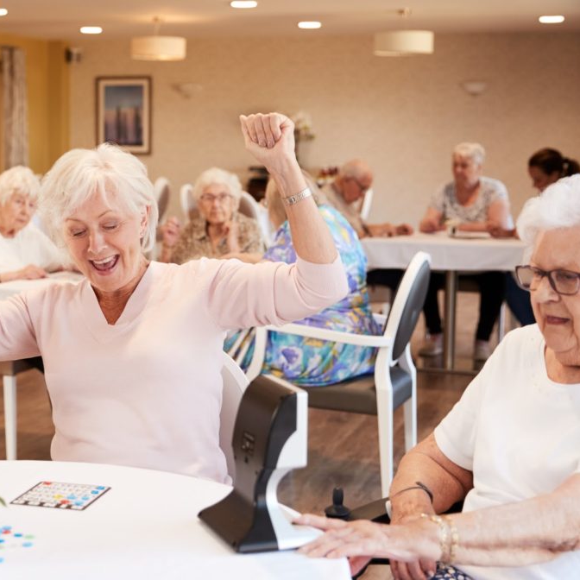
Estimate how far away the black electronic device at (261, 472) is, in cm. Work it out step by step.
Edge pixels: (257, 376), (272, 552)
True size ≈ 25.1 cm
Size in pixels = √((272 − 257)² + (552 − 376)²) = 177 px
Focal length ≈ 1070 px
Depth = focal length × true size / size in pixels = 1070 × 25.1 / 177 = 151.7 cm
